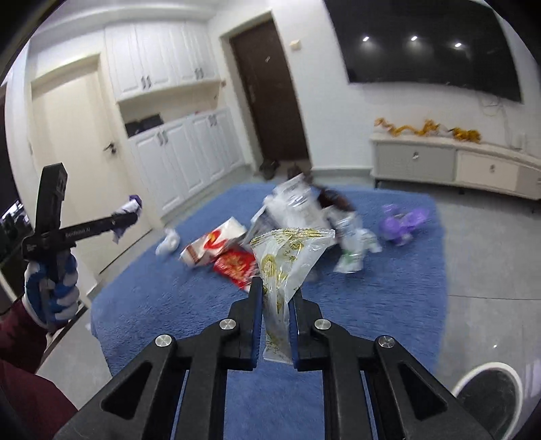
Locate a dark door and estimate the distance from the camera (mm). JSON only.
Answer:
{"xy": [266, 95], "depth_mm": 2302}

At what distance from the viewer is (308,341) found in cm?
7.5

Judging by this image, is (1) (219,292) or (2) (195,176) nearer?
(1) (219,292)

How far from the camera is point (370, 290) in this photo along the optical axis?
0.236 metres

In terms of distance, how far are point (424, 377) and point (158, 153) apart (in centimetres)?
225.7

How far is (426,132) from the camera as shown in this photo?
1087 millimetres

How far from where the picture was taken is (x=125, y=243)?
1.690 m

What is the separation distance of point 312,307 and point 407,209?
14.57 inches

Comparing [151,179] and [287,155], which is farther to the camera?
[287,155]

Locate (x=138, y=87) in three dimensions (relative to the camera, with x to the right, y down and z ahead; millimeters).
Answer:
(-1340, -1411, 1359)

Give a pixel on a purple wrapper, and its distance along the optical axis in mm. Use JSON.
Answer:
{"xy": [402, 223], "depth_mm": 270}

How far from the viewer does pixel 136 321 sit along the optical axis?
0.272 metres

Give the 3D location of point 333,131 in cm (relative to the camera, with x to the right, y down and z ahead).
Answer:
(50.9, -86.2, 160.8)

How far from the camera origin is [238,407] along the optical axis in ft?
0.497

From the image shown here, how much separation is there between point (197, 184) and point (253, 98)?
4.658 ft

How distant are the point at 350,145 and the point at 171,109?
2016 millimetres

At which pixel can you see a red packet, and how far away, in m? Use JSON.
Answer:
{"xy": [236, 267], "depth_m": 0.324}

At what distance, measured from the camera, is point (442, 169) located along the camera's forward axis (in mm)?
1035

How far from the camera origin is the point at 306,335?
0.077 metres

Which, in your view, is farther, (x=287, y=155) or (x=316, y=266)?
(x=287, y=155)
